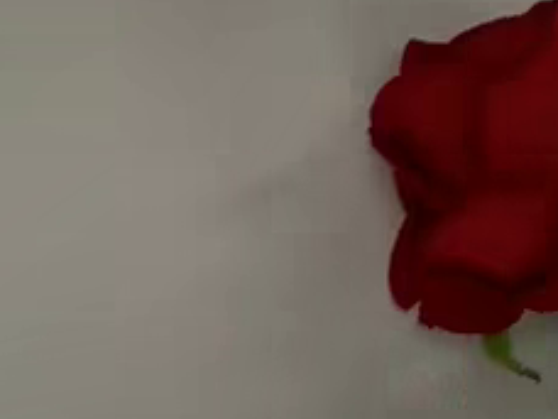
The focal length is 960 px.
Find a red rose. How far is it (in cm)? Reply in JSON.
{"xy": [534, 162], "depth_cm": 21.3}
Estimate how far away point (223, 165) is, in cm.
24.9
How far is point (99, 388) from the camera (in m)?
0.234
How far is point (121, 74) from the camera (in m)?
0.240
